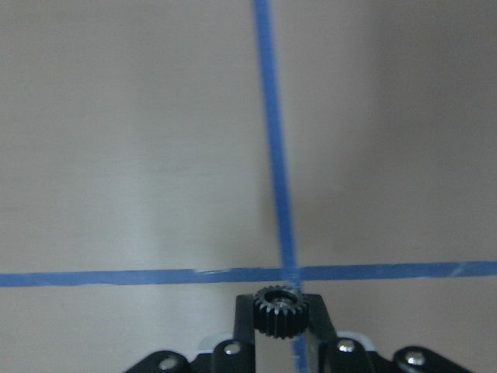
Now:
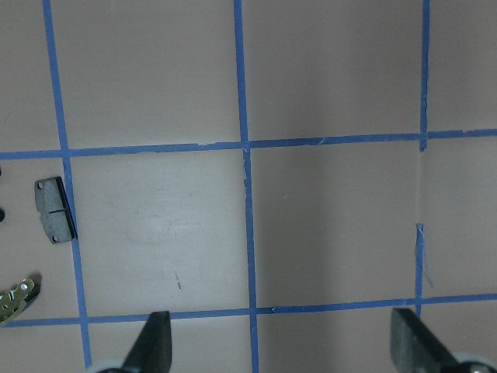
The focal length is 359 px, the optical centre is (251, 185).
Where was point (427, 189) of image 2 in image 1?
out of view
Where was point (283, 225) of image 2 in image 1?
out of view
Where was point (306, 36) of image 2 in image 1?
[414, 47]
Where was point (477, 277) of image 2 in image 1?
out of view
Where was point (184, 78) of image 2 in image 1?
[157, 144]
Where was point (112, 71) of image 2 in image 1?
[21, 133]
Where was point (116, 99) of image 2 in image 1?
[32, 184]
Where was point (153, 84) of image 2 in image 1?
[98, 155]
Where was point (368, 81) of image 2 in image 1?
out of view
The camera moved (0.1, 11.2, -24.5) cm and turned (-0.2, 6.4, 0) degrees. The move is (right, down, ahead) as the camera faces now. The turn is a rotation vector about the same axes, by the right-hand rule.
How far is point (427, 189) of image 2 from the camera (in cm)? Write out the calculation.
Match in image 1: out of view, so can't triangulate
Estimated depth ≈ 50.1 cm
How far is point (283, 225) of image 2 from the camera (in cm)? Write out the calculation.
Match in image 1: out of view, so can't triangulate
Estimated depth ≈ 50.2 cm
